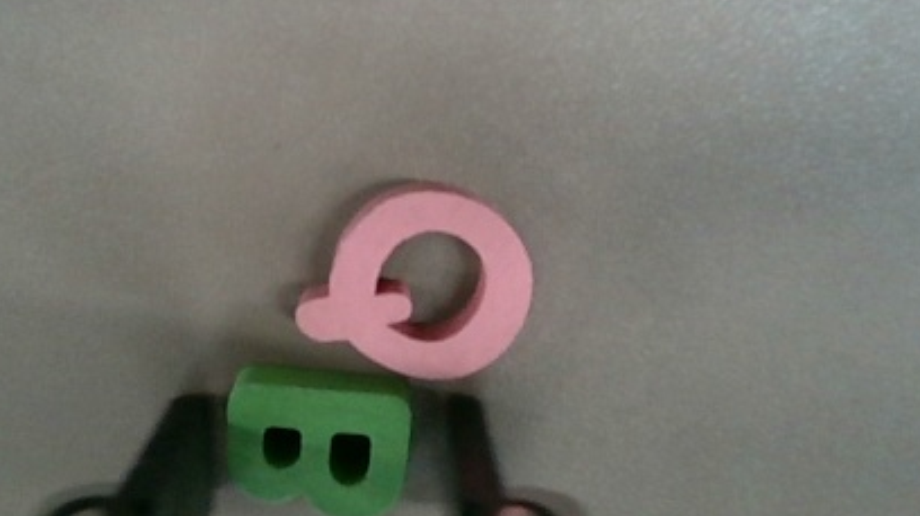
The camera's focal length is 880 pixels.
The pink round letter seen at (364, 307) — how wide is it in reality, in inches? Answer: 1.3 inches
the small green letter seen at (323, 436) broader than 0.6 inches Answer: yep
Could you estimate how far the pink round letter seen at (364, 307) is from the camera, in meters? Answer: 0.142 meters
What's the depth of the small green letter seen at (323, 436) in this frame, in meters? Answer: 0.147 meters
